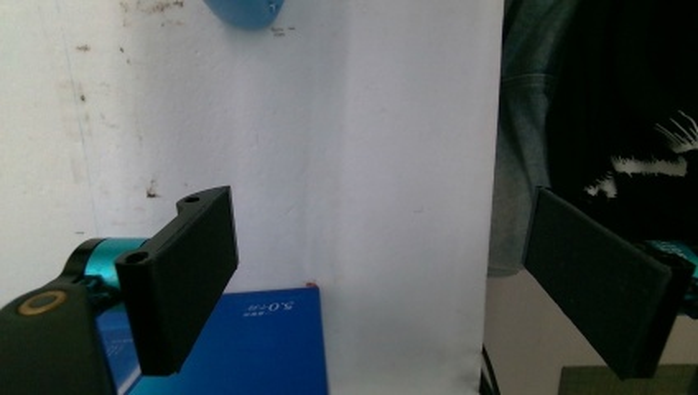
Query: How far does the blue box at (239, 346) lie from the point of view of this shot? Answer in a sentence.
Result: From the lens, the blue box at (239, 346) is about 20.8 centimetres away.
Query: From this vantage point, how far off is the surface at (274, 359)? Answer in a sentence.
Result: Relative to the camera, the surface at (274, 359) sits at a depth of 19.6 centimetres.
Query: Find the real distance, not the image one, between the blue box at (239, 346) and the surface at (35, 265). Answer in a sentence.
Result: The real-world distance between the blue box at (239, 346) and the surface at (35, 265) is approximately 17.1 centimetres.
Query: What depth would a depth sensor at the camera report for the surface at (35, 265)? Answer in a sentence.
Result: Along the camera's viewing axis, the surface at (35, 265) is 25.4 centimetres out.
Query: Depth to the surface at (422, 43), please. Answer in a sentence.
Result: From the lens, the surface at (422, 43) is about 25.7 centimetres away.
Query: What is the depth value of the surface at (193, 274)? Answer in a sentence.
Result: The distance between the lens and the surface at (193, 274) is 7.6 centimetres.
